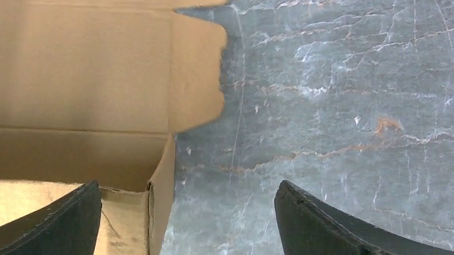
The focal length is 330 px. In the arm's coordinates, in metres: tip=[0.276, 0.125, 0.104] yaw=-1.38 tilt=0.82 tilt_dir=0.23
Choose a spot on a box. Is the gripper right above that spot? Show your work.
Box: pixel (55, 64)
Where the gripper would land: (194, 163)
Offset right in the picture: about -0.101 m
Offset up in the picture: about 0.072 m
Picture right, in the arm's axes = (cos(yaw), sin(yaw)) = (cos(-1.38), sin(-1.38)) = (0.190, -0.982)
Picture up, in the arm's axes = (-sin(yaw), cos(yaw)) = (0.982, 0.190)
Move = offset right * picture right + offset up * picture up = -0.101 * (0.190, -0.982) + 0.072 * (0.982, 0.190) = (0.052, 0.113) m
Goal = tip + move = (0.276, 0.125) + (0.052, 0.113) = (0.328, 0.238) m
Distance to move = sqrt(0.052^2 + 0.113^2) = 0.124 m
Lined up (within 0.02 m)? 0.124 >= 0.02, so no
